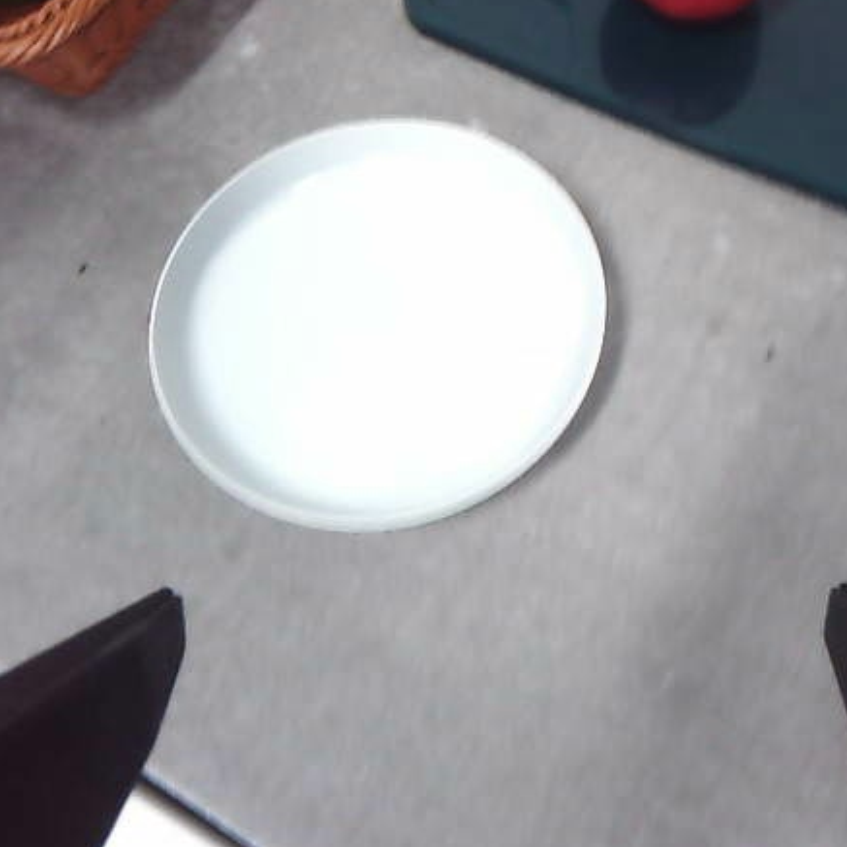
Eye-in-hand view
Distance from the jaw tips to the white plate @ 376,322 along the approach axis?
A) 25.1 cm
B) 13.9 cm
A) 25.1 cm

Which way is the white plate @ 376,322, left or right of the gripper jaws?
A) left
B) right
A) left

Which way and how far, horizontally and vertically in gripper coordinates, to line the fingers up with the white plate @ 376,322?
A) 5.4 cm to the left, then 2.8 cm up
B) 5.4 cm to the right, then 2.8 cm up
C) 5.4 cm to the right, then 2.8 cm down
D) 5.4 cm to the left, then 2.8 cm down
D) 5.4 cm to the left, then 2.8 cm down

